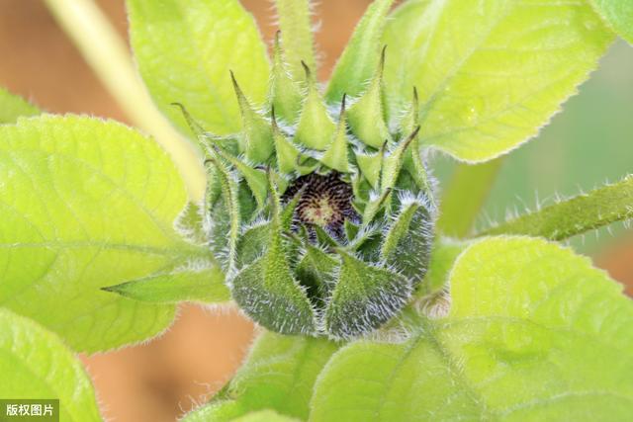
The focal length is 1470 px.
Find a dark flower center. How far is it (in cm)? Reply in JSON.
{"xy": [322, 202], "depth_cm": 30.7}
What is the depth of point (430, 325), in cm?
32.9
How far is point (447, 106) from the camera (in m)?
0.352
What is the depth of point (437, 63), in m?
0.351
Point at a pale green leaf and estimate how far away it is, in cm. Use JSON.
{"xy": [178, 285], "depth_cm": 32.4}
